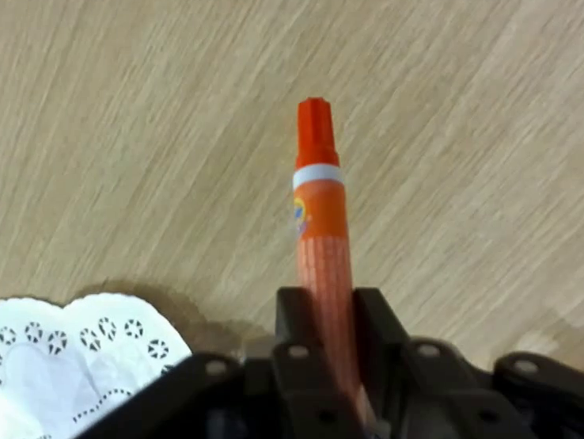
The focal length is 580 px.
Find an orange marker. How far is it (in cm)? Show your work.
Location: (321, 212)
Edges: (297, 261), (349, 256)
Apparent span = sqrt((349 - 297)**2 + (261 - 256)**2) = 52 px
Actual span ~ 1.5 cm
Distance = focal length * actual span / apparent span = 580 * 1.5 / 52 = 16.7 cm
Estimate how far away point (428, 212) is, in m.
0.256
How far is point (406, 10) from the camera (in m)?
0.227
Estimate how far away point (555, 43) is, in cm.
22.1
